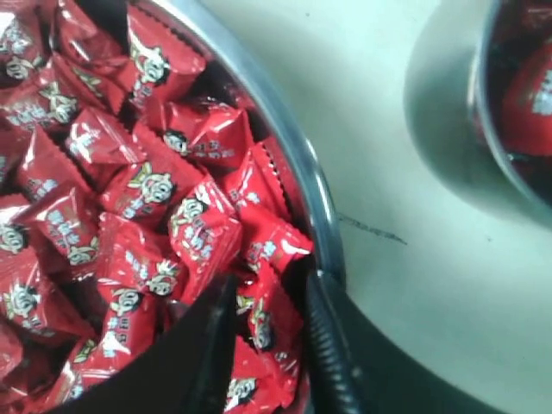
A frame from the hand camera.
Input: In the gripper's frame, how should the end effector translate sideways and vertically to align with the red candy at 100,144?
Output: Go 0.061 meters to the left and 0.033 meters up.
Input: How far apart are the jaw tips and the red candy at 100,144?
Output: 0.084 meters from the fingertips.
